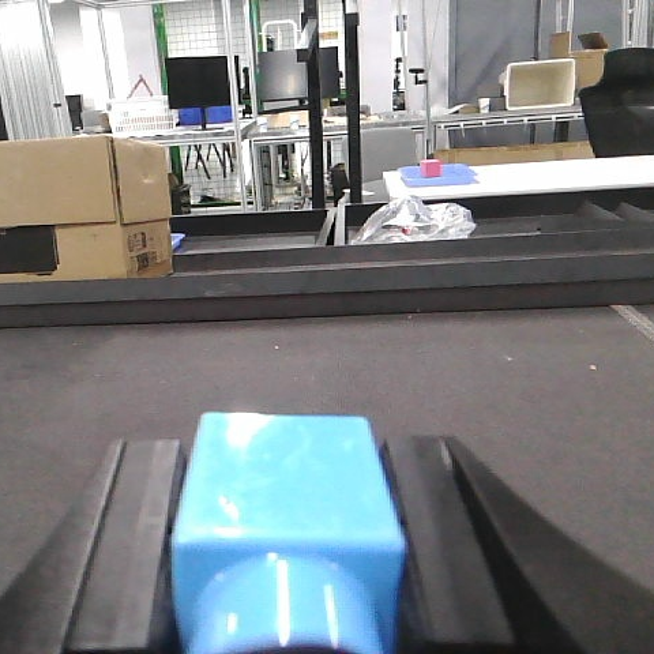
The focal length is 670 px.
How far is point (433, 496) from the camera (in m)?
0.094
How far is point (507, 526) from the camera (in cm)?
8.6
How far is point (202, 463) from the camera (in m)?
0.096
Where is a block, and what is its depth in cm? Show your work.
Position in the image: (286, 506)
Opposite edges: (172, 533), (405, 533)
Size in the image = 405 - 172 = 233 px
Actual size ≈ 2.9 cm
Depth = focal length · actual size / size in the image = 670 · 2.9 / 233 = 8.3 cm
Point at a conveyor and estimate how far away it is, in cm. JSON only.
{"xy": [552, 383], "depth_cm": 75.5}
